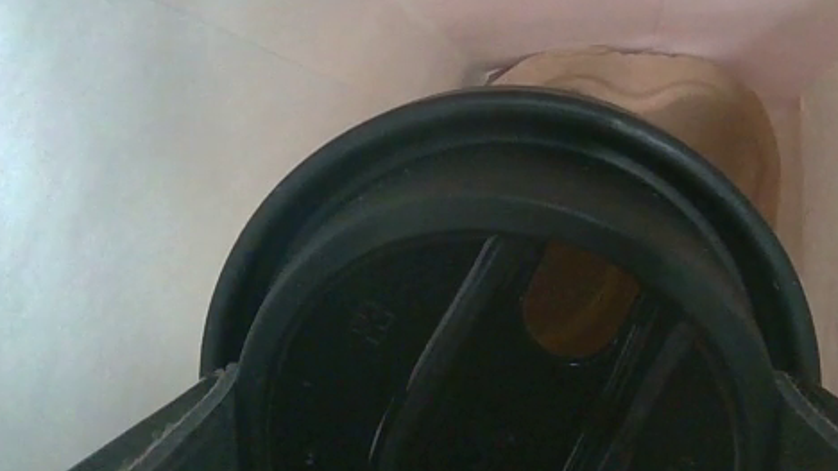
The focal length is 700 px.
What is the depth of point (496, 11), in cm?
27.9
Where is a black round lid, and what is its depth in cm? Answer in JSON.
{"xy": [509, 321], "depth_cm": 8.8}
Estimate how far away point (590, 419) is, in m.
0.090
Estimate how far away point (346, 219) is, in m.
0.084
